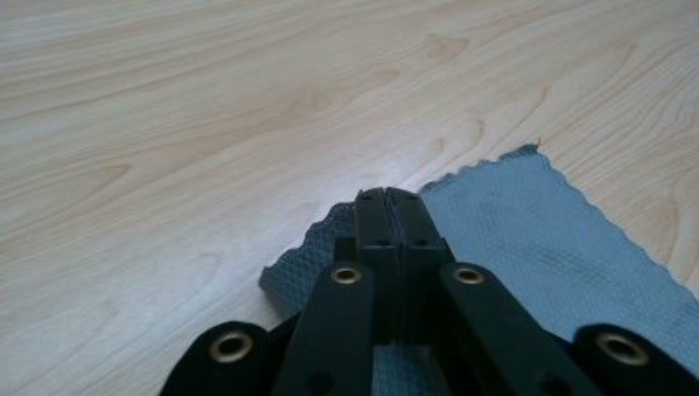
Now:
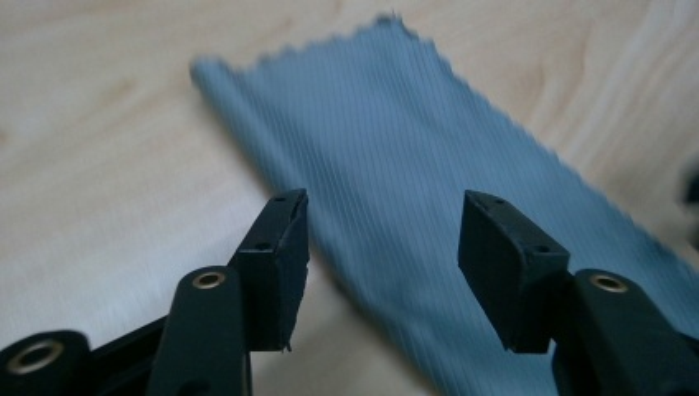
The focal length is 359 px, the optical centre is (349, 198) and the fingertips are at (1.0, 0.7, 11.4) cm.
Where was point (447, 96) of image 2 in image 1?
[587, 230]
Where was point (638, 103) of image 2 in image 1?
out of view
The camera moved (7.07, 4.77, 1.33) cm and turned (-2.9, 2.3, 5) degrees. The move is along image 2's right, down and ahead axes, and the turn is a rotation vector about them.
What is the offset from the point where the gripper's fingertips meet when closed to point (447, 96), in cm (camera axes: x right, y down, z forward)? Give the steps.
Same point in image 1: (587, 230)
Lens distortion: small
Corrected for the turn = (587, 230) rotated by (2.9, -2.3, -5) degrees = (567, 192)
Parallax in x = 567 - 447 = 120 px
Pixels from centre = 567 - 349 = 218 px
Depth = (focal length × move right - pixels from centre × move ahead) / parallax = (359 × 7.07 - 218 × 1.33) / 120 = (2538.13 - 289.94) / 120 = 2248.19 / 120 = 18.7 cm
Right of the camera = (x - centre x) × depth / focal length = (447 - 349) × 18.7 / 359 = 5.1 cm
Down from the camera = (y - centre y) × depth / focal length = (96 - 198) × 18.7 / 359 = -5.3 cm
Offset = (right, down, depth) - fingertips = (5.1, -5.3, 18.7) - (1.0, 0.7, 11.4) = (4.1, -6.0, 7.3) cm
Is that point where the fingertips would close? no
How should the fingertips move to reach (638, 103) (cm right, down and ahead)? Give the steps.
Same point in image 1: out of view, so can't triangulate
Estimated depth ≈ 19.4 cm
Right of the camera ≈ 15.8 cm
Down from the camera ≈ -5.2 cm
Offset = (right, down, depth) - fingertips = (15.8, -5.2, 19.4) - (1.0, 0.7, 11.4) = (14.8, -5.9, 8.0) cm
Is that point where the fingertips would close? no
